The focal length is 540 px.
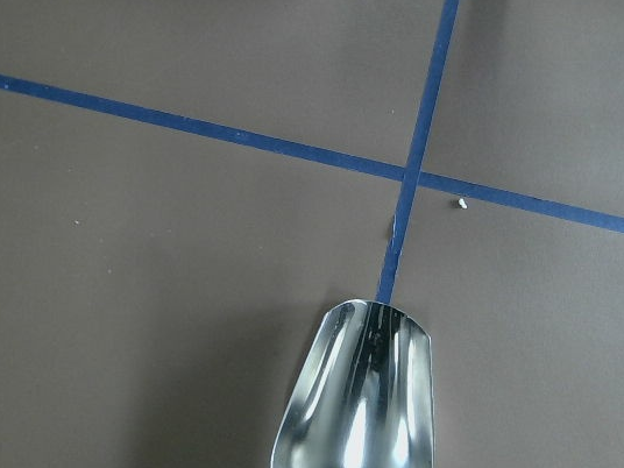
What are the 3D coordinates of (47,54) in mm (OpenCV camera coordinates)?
(-184, -125, 379)

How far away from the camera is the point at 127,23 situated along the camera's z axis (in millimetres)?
379

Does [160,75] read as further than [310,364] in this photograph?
Yes

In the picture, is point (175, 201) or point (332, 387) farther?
point (175, 201)

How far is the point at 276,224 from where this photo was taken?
14.52 inches

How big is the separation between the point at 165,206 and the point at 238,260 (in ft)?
0.20

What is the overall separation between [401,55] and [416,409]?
0.783 ft

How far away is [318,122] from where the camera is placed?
0.37m

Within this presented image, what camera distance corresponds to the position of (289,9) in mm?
377

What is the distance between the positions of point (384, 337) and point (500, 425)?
100 millimetres

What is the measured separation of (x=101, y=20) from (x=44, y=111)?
0.07m

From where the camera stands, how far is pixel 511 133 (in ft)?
1.21

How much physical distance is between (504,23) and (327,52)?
0.13 m

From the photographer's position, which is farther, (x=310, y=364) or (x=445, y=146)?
(x=445, y=146)

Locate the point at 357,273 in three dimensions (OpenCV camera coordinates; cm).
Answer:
(3.1, 2.7, 36.5)

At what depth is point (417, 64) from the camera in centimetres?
37.3

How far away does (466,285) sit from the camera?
0.36 meters

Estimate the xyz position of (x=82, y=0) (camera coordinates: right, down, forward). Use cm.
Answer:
(-16.1, -16.4, 38.1)

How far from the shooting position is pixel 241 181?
371 mm

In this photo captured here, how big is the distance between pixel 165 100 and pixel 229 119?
46 mm

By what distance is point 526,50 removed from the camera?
14.63 inches
